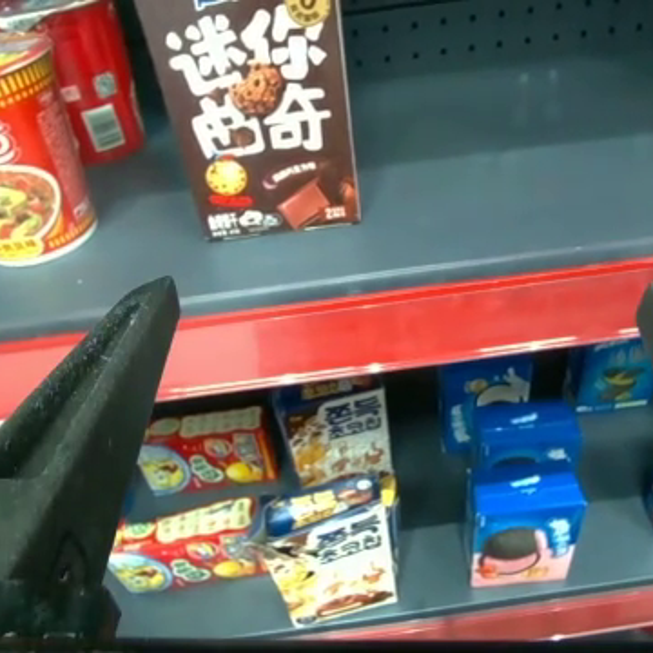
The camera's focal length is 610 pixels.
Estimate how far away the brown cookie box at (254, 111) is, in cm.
30.1
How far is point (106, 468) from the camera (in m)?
0.091
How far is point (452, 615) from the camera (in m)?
0.579
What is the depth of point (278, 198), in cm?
32.9
